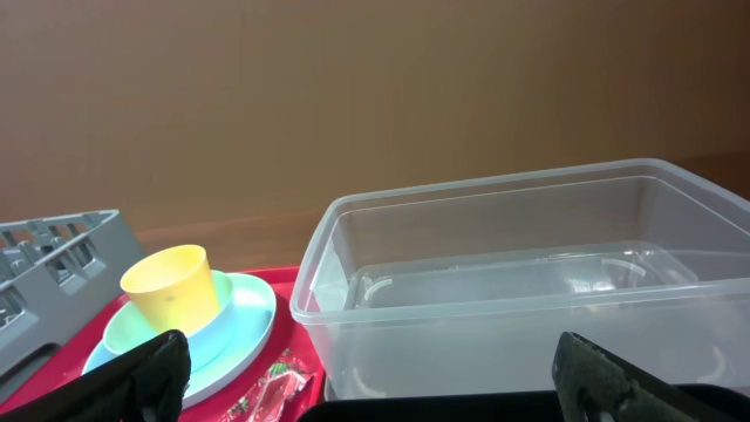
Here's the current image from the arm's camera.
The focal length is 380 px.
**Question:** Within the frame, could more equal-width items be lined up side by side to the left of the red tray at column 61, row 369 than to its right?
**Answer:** no

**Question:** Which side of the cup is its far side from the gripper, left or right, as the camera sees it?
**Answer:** left

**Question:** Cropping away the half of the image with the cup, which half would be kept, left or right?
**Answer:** right

